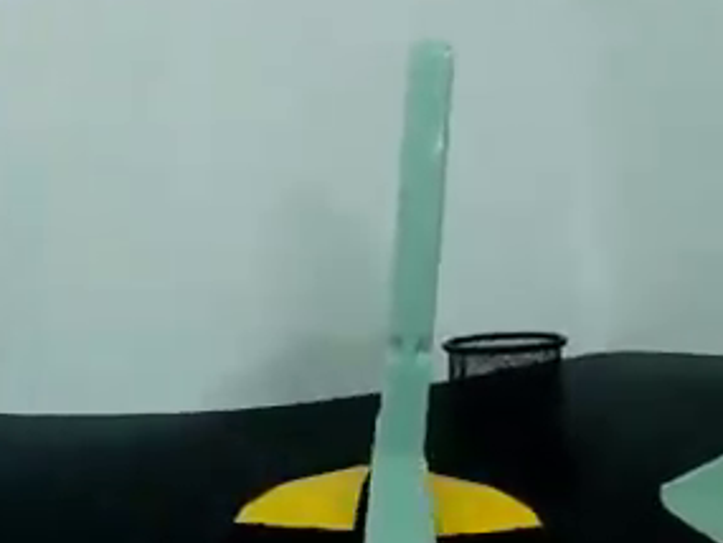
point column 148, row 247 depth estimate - 58.4 cm
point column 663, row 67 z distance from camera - 70.7 cm
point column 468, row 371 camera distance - 35.3 cm
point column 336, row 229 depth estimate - 67.3 cm
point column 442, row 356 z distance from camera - 74.0 cm
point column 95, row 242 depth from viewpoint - 55.9 cm
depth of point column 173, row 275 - 59.6 cm
